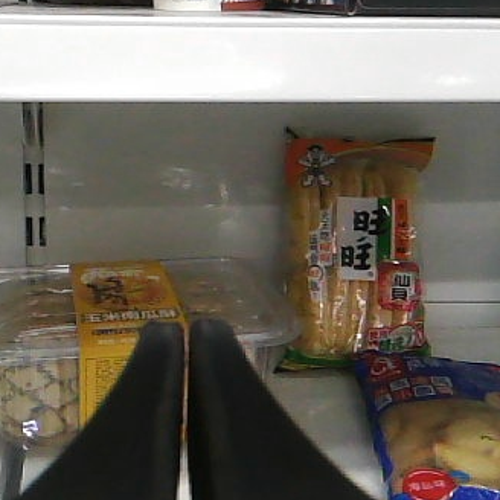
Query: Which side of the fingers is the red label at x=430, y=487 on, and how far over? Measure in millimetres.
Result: 144 millimetres to the right
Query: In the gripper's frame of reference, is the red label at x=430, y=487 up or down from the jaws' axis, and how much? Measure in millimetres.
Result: 246 millimetres down
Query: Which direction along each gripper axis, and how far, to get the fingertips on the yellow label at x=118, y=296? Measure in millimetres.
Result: 44 millimetres to the left, 196 millimetres down, 379 millimetres forward
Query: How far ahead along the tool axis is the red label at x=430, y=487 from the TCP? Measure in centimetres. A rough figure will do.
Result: 24 centimetres
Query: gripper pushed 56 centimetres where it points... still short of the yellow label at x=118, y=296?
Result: no
